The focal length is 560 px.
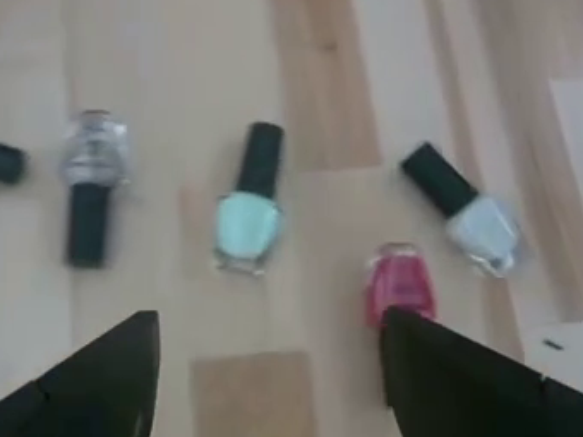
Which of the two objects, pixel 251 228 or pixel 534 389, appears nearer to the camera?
pixel 534 389

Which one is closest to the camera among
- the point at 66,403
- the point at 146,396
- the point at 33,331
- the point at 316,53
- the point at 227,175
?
the point at 66,403

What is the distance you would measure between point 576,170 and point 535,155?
20mm

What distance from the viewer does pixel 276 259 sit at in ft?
0.749

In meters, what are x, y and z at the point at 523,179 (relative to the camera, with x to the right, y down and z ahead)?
(0.102, -0.017, 0.259)

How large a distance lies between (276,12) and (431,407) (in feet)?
0.709

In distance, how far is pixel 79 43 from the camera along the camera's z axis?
0.240 meters

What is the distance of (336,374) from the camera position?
0.220 meters

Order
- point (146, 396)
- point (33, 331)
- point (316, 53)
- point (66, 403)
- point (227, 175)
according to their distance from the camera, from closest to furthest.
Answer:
point (66, 403), point (146, 396), point (33, 331), point (227, 175), point (316, 53)

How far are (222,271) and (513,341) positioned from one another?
0.122 metres

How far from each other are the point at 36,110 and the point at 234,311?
4.73 inches

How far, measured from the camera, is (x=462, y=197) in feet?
0.772

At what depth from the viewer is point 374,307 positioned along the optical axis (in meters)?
0.222

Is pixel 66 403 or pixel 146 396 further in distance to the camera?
pixel 146 396

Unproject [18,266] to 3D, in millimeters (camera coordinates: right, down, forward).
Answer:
(-108, 19, 208)

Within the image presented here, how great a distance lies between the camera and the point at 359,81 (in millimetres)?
259

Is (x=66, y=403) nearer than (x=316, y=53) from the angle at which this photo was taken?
Yes

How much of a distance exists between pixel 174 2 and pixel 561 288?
212 mm

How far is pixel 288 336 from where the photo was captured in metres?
0.220

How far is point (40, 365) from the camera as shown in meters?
0.200

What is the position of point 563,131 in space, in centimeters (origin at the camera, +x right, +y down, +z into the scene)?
(12.3, -4.0, 27.0)

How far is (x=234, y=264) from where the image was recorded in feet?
0.725

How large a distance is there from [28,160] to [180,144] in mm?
64
